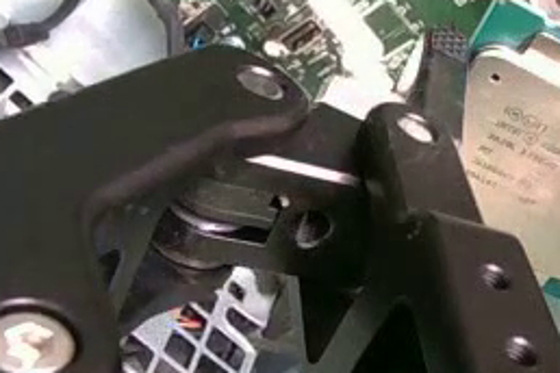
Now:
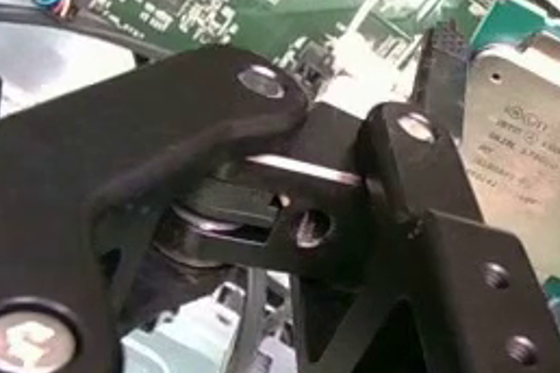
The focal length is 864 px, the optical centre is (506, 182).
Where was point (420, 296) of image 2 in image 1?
on the gripper
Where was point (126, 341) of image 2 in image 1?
hidden
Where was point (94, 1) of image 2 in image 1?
out of view
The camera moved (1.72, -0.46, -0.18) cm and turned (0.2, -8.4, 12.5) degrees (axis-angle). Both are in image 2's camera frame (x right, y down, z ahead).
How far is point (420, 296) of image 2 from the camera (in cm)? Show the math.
Same point in image 1: it moves with the camera, so can't triangulate
Estimated depth ≈ 8.8 cm
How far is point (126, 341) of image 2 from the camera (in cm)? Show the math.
Same point in image 1: hidden, so can't triangulate
Estimated depth ≈ 22.4 cm
